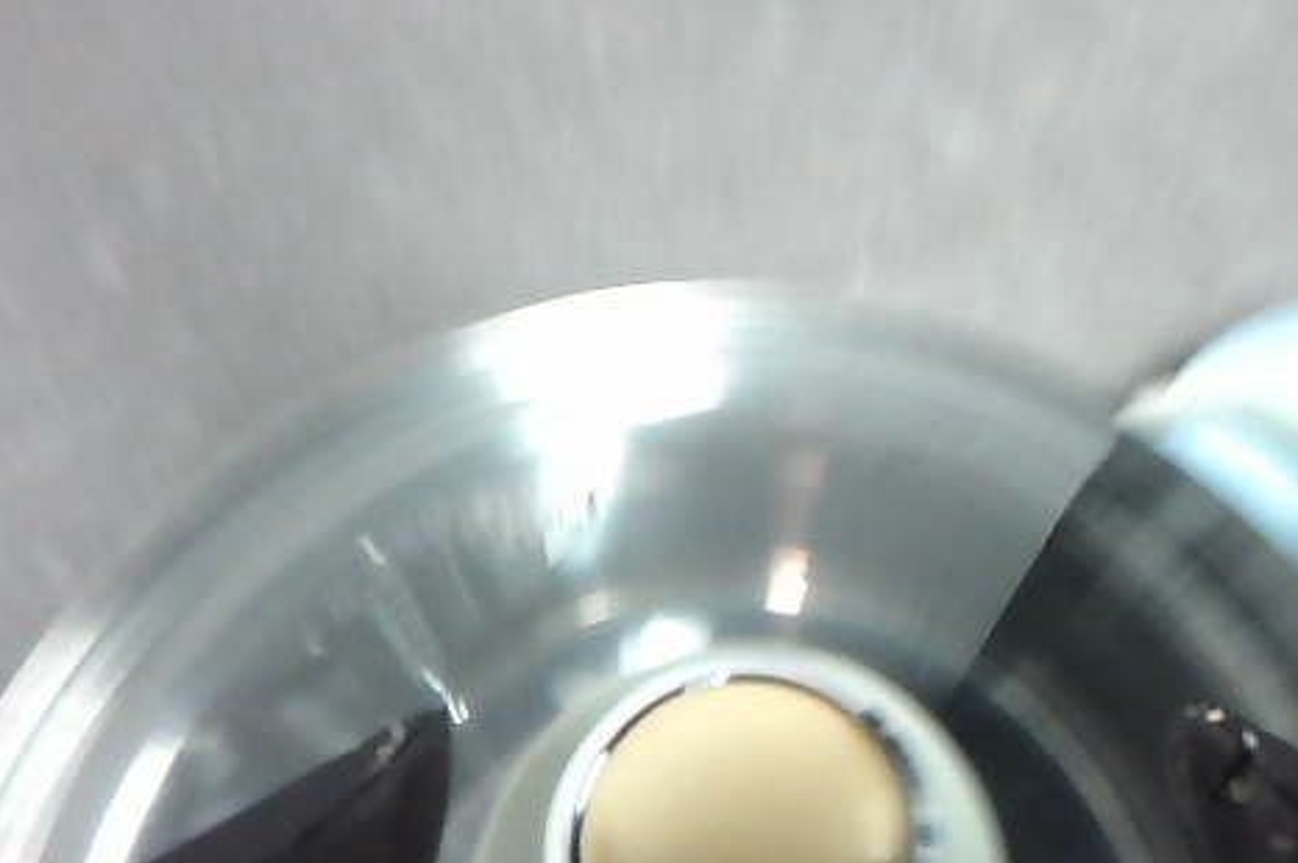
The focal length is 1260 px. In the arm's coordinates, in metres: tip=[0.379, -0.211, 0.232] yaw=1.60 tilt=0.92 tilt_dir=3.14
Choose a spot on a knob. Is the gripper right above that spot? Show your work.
Knob: at (742, 847)
Going straight down, the gripper lands at: (811, 813)
Error right in the picture ~ -0.009 m
Error up in the picture ~ -0.004 m
Picture right, in the arm's axes = (cos(yaw), sin(yaw)) = (cos(1.60), sin(1.60)) = (-0.029, 1.000)
Picture up, in the arm's axes = (-sin(yaw), cos(yaw)) = (-1.000, -0.029)
Move = error right * picture right + error up * picture up = -0.009 * (-0.029, 1.000) + (-0.004) * (-1.000, -0.029) = (0.004, -0.009) m
New position = tip + move = (0.379, -0.211) + (0.004, -0.009) = (0.383, -0.220) m
Length of the move = sqrt(0.004**2 + (-0.009)**2) = 0.010 m
Lined up (within 0.02 m)? 0.010 < 0.02, so yes
